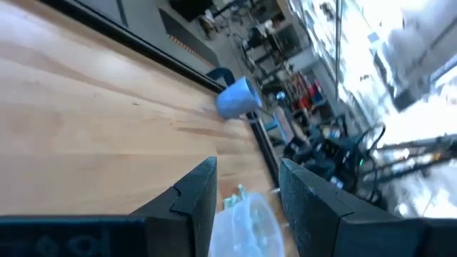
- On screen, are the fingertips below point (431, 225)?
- no
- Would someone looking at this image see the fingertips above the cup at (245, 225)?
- yes
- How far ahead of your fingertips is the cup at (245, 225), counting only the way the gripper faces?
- 14.6 cm
